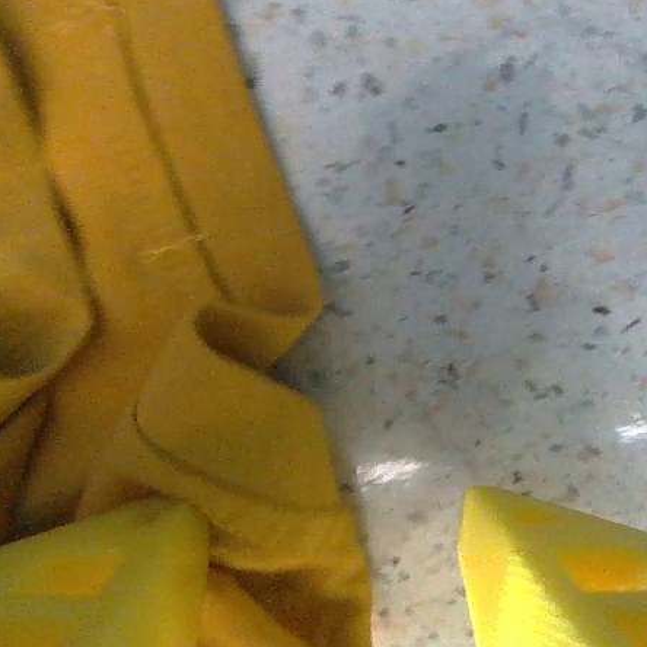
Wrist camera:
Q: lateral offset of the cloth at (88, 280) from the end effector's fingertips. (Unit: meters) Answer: Left by 0.042 meters
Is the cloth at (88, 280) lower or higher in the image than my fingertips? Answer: Higher
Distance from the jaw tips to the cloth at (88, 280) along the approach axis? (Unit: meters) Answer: 0.020 meters
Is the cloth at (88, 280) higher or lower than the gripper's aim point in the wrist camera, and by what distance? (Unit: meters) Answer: Up by 0.033 meters
